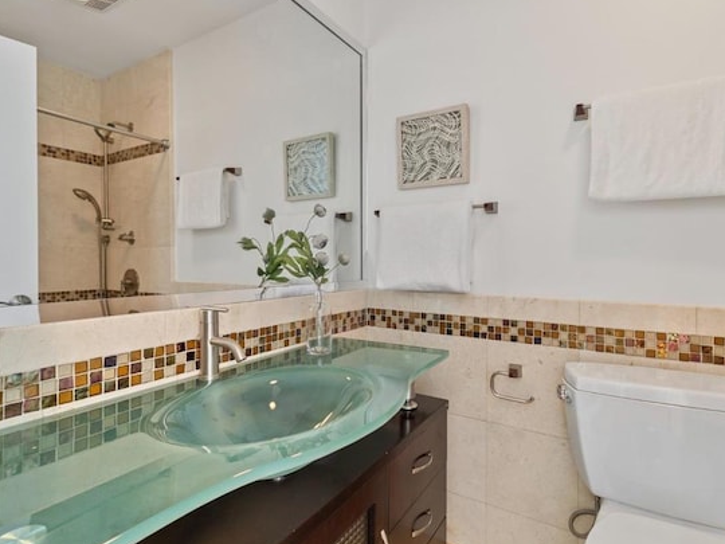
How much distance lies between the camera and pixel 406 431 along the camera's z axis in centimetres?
116

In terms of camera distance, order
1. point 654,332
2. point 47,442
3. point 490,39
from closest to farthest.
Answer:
point 47,442, point 654,332, point 490,39

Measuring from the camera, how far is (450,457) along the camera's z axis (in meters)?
1.58

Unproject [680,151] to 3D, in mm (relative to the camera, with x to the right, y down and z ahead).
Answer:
(893, -340, 1113)

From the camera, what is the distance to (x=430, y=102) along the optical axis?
5.26 ft

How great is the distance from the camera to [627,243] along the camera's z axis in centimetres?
124

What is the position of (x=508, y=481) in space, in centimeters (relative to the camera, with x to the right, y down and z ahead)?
(53, 76, 146)

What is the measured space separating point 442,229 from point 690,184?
2.41ft

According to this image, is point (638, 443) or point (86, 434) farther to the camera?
point (638, 443)

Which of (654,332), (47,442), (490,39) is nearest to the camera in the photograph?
(47,442)

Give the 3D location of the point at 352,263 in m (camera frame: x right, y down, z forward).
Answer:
(-0.04, -0.04, 1.77)

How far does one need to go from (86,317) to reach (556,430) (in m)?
1.41

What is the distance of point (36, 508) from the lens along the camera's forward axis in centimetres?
52

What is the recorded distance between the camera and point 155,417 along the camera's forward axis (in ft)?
2.74

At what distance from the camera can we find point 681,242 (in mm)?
1172

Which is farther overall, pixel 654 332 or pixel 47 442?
pixel 654 332

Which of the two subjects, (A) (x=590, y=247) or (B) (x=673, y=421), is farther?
(A) (x=590, y=247)

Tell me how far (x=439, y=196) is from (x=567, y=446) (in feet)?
3.24

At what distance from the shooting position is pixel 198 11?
4.45ft

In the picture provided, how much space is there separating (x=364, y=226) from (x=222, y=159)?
25.5 inches

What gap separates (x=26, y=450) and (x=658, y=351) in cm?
154

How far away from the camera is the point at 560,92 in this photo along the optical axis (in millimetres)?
1336

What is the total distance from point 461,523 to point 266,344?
3.40 ft
